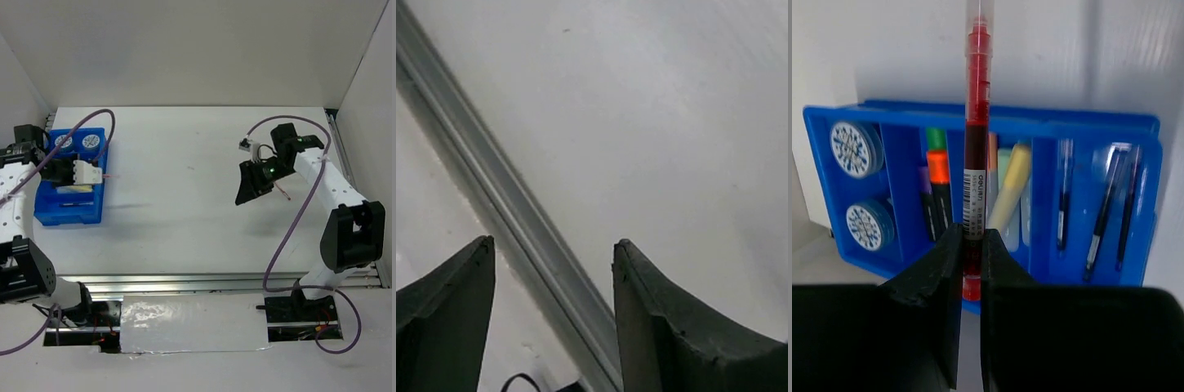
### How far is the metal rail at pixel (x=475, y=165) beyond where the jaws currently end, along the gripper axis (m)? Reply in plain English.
The approach depth from the fingertips to the metal rail at pixel (x=475, y=165) is about 0.195m.

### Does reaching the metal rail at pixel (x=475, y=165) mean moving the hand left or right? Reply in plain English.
Relative to my fingers, the metal rail at pixel (x=475, y=165) is on my left.

